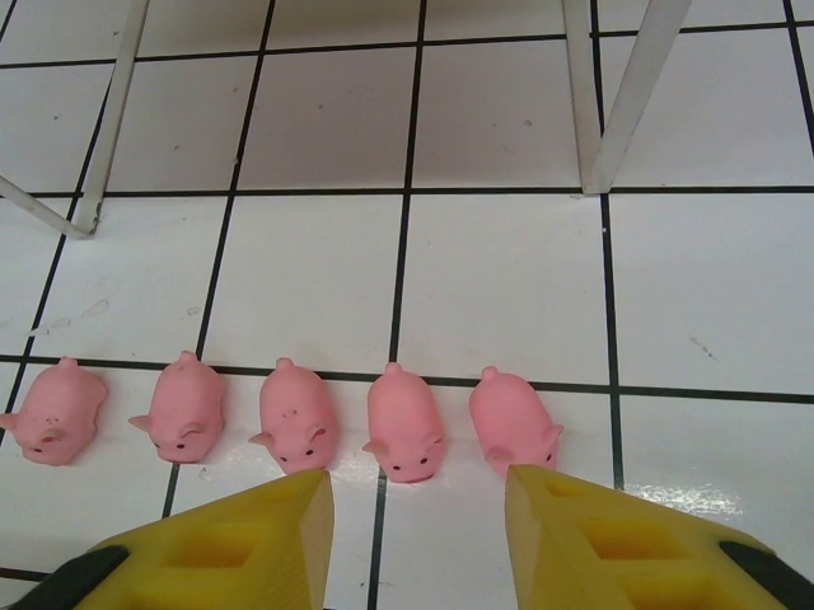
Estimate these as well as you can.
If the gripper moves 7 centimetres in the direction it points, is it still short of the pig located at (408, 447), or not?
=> yes
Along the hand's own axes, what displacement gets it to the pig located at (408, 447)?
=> 0.2 centimetres left; 6.6 centimetres down; 8.6 centimetres forward
